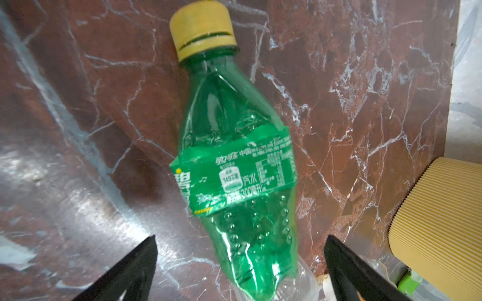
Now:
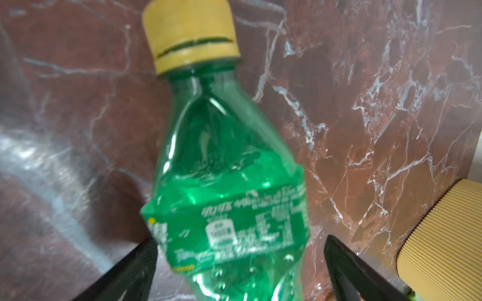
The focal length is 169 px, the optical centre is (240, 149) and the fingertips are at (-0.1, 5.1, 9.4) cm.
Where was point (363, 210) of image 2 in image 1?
[349, 184]
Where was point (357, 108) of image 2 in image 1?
[333, 91]
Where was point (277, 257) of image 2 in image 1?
[274, 198]
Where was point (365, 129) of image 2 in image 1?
[342, 109]
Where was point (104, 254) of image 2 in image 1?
[135, 215]
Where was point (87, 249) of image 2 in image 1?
[123, 210]
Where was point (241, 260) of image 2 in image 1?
[246, 202]
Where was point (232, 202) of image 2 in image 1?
[238, 151]
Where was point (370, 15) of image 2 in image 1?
[335, 15]
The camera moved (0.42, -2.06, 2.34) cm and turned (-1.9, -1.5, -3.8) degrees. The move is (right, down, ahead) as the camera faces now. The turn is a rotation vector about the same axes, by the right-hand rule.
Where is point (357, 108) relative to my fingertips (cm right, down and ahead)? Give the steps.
In image 1: (333, 91)
Lens distortion: small, but non-square pixels can throw off triangulation
Depth ≈ 13.2 cm
Right of the camera ≈ 9.1 cm
Down from the camera ≈ -3.0 cm
From the fingertips = (right, down, depth) - fingertips = (9.1, -3.0, 13.2) - (-0.1, 5.1, 9.4) = (9.2, -8.1, 3.8) cm
Between the fingers? no
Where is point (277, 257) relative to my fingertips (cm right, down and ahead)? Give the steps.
In image 1: (274, 198)
Lens distortion: small
Corrected for the turn = (274, 198) rotated by (1.9, 1.5, 3.8) degrees = (275, 195)
Parallax in y = 195 - 257 = -62 px
Pixels from centre = 195 - 149 = 46 px
Depth = (focal length * move down - pixels from centre * move ahead) / parallax = (169 * (-2.06) - 46 * 2.34) / (-62) = (-348.14 - 107.64) / (-62) = -455.78 / (-62) = 7.4 cm
Right of the camera ≈ 1.6 cm
Down from the camera ≈ 4.4 cm
From the fingertips = (right, down, depth) - fingertips = (1.6, 4.4, 7.4) - (-0.1, 5.1, 9.4) = (1.7, -0.7, -2.0) cm
Between the fingers? maybe
